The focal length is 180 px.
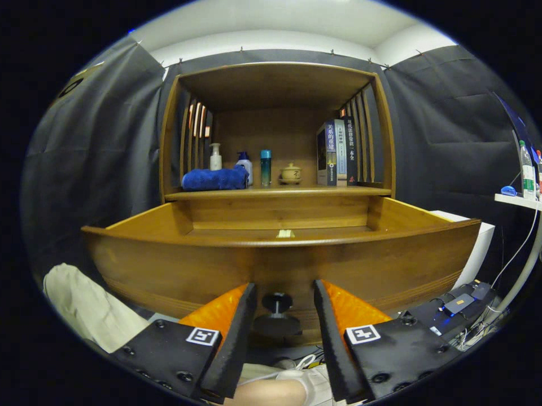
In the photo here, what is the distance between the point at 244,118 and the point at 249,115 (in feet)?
0.085

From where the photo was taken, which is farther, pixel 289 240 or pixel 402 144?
pixel 402 144

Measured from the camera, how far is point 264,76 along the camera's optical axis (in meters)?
0.430

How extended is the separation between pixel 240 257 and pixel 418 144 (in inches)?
57.95

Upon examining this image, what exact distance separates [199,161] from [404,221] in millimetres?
640

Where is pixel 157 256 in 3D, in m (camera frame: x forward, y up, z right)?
(0.147, -0.057, -0.111)

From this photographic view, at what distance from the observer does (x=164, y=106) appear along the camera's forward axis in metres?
1.008

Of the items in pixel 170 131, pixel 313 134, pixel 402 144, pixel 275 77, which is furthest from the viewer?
pixel 402 144

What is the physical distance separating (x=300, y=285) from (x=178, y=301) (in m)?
0.136

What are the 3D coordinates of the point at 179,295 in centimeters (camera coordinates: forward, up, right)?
(15.5, -11.0, -10.0)

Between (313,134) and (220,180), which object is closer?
(220,180)

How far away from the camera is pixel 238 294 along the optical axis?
0.122m

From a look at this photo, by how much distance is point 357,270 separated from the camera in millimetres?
141

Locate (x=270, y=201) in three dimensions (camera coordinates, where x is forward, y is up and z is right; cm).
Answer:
(47.7, 0.4, -0.1)

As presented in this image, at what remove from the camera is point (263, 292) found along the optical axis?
0.484 ft

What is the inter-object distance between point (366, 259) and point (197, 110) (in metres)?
0.680

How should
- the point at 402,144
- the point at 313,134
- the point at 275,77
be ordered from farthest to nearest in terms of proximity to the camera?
the point at 402,144 > the point at 313,134 > the point at 275,77

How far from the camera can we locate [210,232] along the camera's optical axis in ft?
1.564

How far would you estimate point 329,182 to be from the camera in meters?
0.583

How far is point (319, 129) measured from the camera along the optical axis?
0.638 metres

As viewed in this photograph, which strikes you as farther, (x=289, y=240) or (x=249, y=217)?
(x=249, y=217)

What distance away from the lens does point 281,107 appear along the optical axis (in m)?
0.694

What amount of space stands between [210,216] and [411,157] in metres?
1.381
